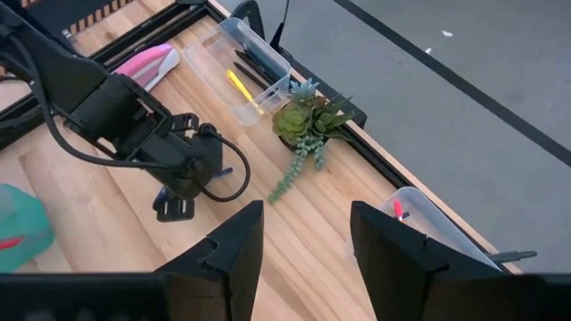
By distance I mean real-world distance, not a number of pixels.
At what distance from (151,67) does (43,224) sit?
362 millimetres

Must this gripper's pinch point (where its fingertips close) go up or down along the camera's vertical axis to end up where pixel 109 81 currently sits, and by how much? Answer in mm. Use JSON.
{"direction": "up", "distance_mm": 103}

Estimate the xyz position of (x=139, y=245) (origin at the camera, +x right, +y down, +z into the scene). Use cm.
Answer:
(-25.4, 14.9, 51.1)

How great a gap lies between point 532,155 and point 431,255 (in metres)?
1.78

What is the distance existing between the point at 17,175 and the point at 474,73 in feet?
6.42

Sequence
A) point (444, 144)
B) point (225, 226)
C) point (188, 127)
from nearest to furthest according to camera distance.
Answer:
point (225, 226)
point (188, 127)
point (444, 144)

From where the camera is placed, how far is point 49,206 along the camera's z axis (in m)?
0.55

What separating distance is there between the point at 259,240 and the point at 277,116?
423 mm

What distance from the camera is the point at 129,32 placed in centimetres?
68.6

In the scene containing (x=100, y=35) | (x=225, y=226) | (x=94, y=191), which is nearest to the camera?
(x=225, y=226)

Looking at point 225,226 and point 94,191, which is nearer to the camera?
point 225,226

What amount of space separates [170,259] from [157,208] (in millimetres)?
108

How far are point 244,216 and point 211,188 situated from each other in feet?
1.54

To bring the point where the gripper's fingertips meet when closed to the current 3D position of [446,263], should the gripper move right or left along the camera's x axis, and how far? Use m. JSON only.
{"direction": "right", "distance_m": 0.025}

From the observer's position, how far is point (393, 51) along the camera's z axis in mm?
1680

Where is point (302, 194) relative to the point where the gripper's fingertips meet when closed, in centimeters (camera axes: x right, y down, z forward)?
(2.4, 4.1, 41.4)

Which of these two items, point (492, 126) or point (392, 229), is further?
point (492, 126)

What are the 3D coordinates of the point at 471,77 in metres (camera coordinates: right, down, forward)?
(1.040, -0.467, 1.579)

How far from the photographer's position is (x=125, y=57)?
2.164 ft

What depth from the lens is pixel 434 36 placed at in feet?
5.58

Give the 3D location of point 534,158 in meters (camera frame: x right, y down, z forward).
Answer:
(1.224, -0.018, 1.390)

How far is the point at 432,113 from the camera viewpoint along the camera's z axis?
59.61 inches

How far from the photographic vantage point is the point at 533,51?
161.4cm

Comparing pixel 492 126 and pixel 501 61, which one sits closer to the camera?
pixel 492 126

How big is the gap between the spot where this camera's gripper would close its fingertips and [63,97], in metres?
0.30

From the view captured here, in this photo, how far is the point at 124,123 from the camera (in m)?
0.32

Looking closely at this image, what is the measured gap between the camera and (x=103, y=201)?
0.55 metres
